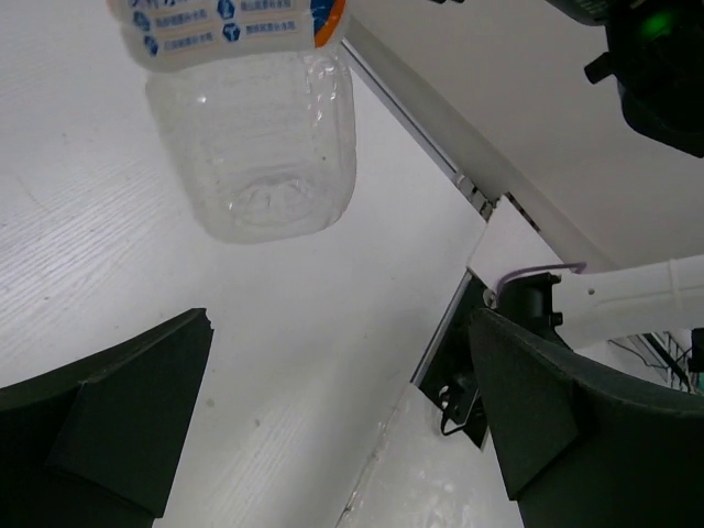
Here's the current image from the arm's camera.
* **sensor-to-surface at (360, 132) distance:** 57.7cm
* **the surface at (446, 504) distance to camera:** 45.2cm
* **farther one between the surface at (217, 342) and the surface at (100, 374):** the surface at (217, 342)
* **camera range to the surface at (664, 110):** 18.9cm
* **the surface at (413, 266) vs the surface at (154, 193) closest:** the surface at (154, 193)
